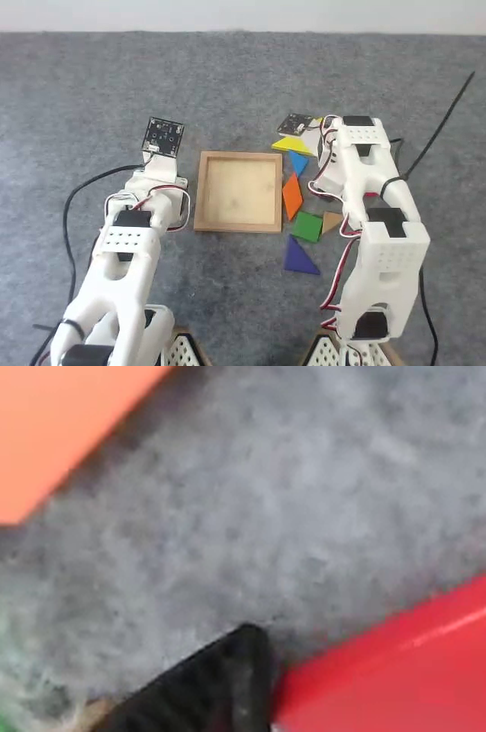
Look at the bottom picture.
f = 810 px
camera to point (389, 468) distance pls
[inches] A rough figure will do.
4 inches

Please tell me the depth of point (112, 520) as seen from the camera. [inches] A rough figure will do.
4 inches

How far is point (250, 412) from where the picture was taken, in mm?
99 millimetres

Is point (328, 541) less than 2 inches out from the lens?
no

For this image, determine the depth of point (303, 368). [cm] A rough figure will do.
9 centimetres

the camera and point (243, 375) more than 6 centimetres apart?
yes

